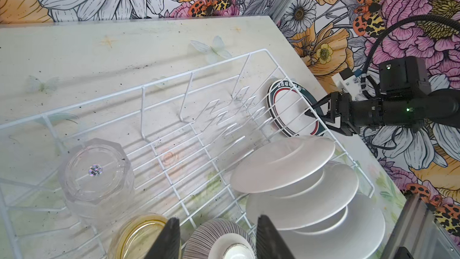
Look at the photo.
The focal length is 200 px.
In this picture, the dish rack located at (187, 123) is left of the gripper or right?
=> left
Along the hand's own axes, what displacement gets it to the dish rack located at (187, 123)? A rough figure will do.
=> left by 0.06 m, down by 0.11 m, forward by 0.30 m
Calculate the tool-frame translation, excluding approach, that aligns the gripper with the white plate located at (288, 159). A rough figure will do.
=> right by 0.10 m, down by 0.10 m
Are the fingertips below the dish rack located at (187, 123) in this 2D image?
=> yes
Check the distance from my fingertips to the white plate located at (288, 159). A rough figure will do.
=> 0.23 m
